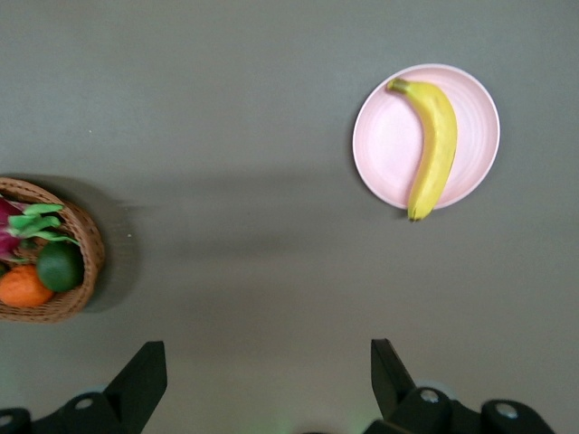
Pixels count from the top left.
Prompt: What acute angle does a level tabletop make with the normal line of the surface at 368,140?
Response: 75 deg

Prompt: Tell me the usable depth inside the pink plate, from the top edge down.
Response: 0.5 inches

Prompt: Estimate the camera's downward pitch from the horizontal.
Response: 74 deg

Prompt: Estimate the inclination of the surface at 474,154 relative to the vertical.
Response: 71 deg

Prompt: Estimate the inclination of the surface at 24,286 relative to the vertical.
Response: 76 deg

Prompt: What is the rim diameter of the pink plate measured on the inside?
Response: 7.3 inches

